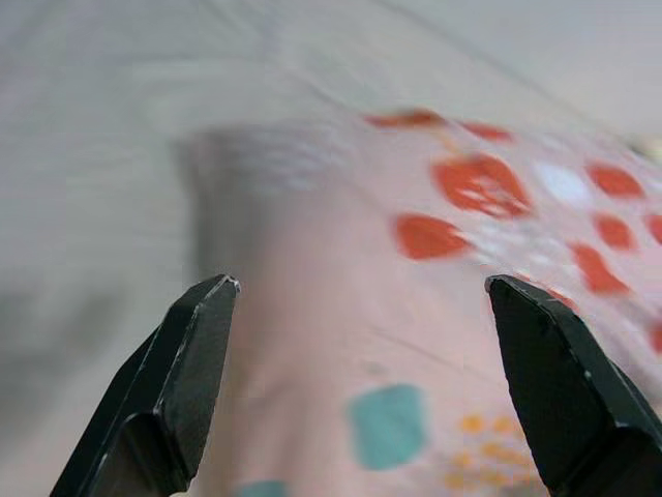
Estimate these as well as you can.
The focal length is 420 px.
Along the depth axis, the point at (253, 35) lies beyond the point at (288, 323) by 32.4 cm.
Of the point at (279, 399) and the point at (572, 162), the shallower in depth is the point at (279, 399).
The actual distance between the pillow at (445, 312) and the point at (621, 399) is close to 22.1 cm.
